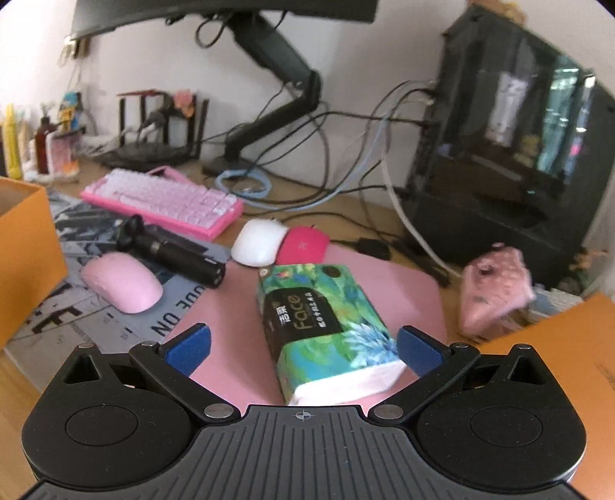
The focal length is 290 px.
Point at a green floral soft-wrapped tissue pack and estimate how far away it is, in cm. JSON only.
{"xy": [326, 326], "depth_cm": 22.0}
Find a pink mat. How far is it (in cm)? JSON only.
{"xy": [238, 308], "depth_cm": 28.6}
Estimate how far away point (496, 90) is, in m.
0.28
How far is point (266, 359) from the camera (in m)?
0.24
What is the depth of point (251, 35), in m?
0.39
